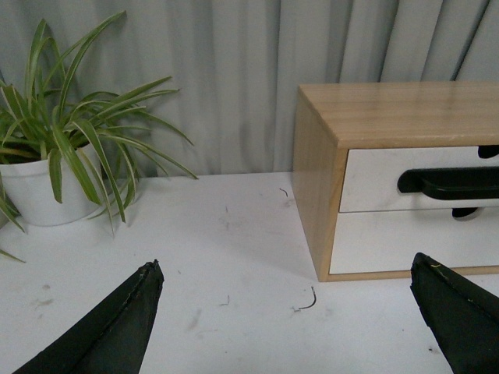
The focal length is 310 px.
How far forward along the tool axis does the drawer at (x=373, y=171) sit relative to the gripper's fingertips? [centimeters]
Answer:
22.2 cm
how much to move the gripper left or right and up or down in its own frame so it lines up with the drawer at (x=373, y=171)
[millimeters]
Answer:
right 124 mm, down 79 mm
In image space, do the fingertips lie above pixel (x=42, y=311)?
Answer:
yes
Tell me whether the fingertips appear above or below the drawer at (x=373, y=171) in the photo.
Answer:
below
